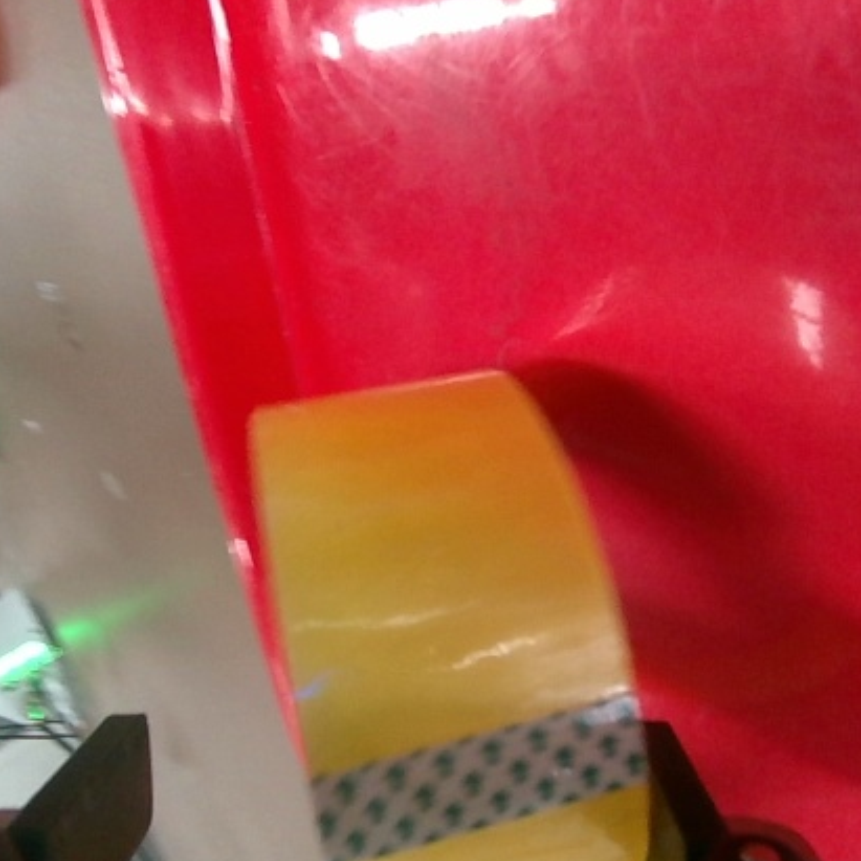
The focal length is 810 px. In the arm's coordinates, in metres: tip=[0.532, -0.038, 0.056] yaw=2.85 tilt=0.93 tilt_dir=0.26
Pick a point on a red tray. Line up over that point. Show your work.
Red tray: at (769, 200)
Spot straight below the gripper: (580, 606)
Gap right in the image ≈ 0.028 m
Gap up in the image ≈ 0.104 m
Image right, in the arm's axes = (cos(yaw), sin(yaw)) = (cos(2.85), sin(2.85)) = (-0.958, 0.287)
Image up, in the arm's axes = (-sin(yaw), cos(yaw)) = (-0.287, -0.958)
Move = gap right × image right + gap up × image up = 0.028 × (-0.958, 0.287) + 0.104 × (-0.287, -0.958) = (-0.057, -0.092) m
New position = tip + move = (0.532, -0.038) + (-0.057, -0.092) = (0.475, -0.130) m
Length of the move = √((-0.057)² + (-0.092)²) = 0.108 m
Lined up before moving (within 0.02 m)? 0.108 ≥ 0.02, so no
